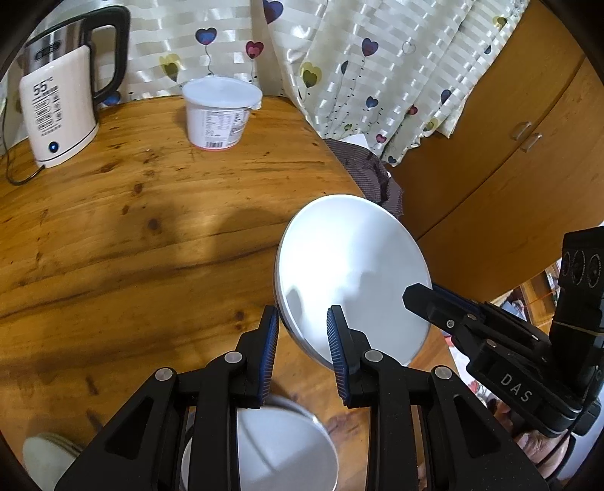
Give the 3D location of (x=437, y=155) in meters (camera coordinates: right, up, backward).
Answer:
(0.547, 0.391, -0.748)

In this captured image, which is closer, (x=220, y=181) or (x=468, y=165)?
(x=220, y=181)

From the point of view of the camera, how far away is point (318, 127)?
0.642m

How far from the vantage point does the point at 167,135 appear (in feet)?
0.965

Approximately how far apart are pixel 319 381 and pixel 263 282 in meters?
0.118

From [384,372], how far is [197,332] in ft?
0.577

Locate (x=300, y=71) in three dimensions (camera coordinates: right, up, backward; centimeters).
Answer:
(0.0, 48.4, -48.2)

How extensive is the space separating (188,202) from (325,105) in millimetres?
517

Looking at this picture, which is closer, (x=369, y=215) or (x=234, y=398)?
(x=234, y=398)

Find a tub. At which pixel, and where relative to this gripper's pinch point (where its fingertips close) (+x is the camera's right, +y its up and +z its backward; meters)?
(221, 111), offset (-0.102, 0.217, -0.117)

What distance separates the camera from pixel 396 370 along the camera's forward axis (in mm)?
68

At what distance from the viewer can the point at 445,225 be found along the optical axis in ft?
2.680

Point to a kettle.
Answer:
(60, 102)

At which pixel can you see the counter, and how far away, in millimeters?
(125, 234), 202 millimeters

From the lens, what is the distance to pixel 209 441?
0.135 feet

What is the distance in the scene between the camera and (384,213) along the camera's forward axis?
15.4 cm

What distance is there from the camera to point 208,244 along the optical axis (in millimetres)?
237

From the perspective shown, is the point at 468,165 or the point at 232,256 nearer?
the point at 232,256

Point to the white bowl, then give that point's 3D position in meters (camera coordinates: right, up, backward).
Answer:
(351, 276), at (0.038, -0.017, -0.167)

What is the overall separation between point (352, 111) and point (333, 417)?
86.1 centimetres

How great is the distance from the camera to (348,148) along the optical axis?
2.230ft
